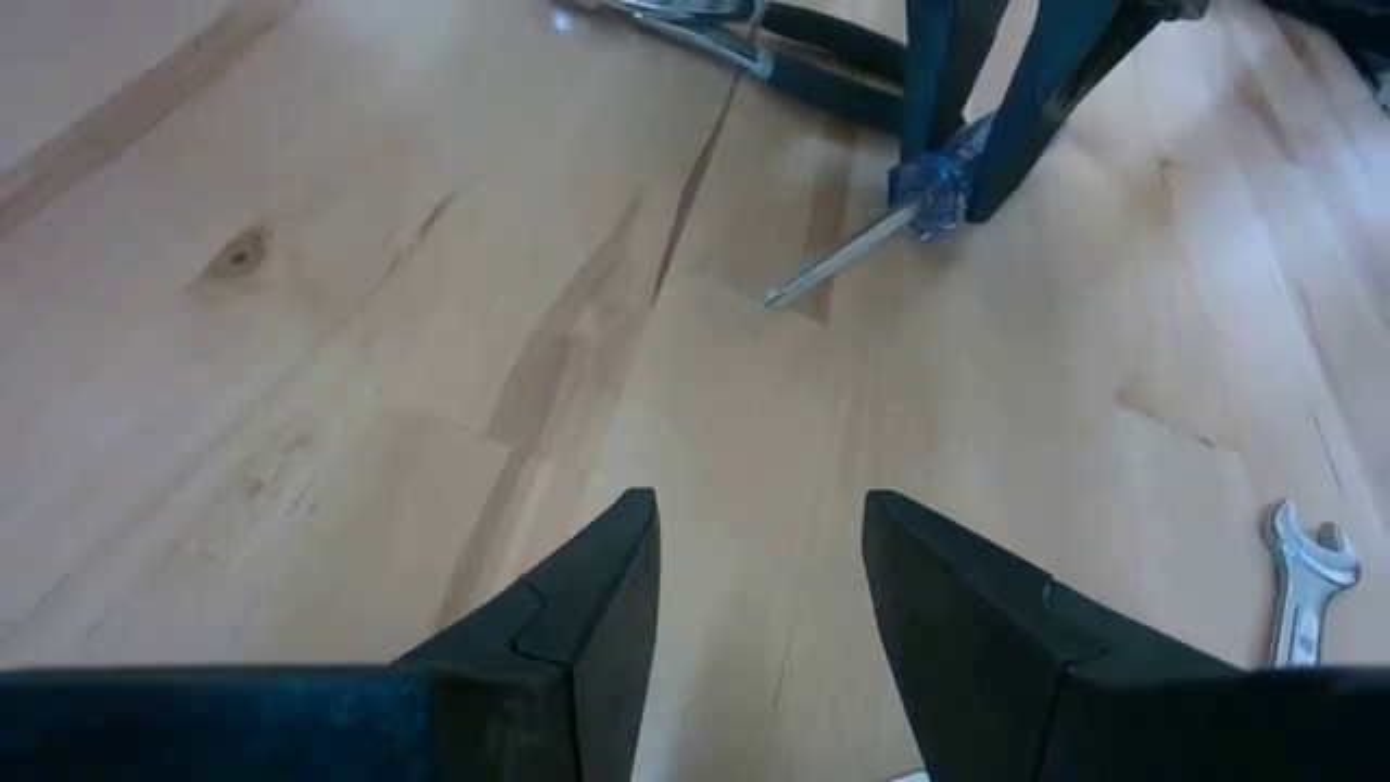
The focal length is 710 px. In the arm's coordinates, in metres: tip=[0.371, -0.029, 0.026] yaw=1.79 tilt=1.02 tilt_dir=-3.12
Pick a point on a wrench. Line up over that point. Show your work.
Wrench: pixel (1319, 565)
Where the gripper would land: (707, 590)
Gap right in the picture ≈ 0.164 m
Gap up in the picture ≈ 0.022 m
Picture right, in the arm's axes = (cos(yaw), sin(yaw)) = (cos(1.79), sin(1.79)) = (-0.217, 0.976)
Picture up, in the arm's axes = (-sin(yaw), cos(yaw)) = (-0.976, -0.217)
Move = gap right * picture right + gap up * picture up = 0.164 * (-0.217, 0.976) + 0.022 * (-0.976, -0.217) = (-0.057, 0.155) m
Goal = tip + move = (0.371, -0.029) + (-0.057, 0.155) = (0.314, 0.126) m
Distance to move = sqrt((-0.057)^2 + 0.155^2) = 0.165 m
Lined up before the move (within 0.02 m)? 0.165 >= 0.02, so no
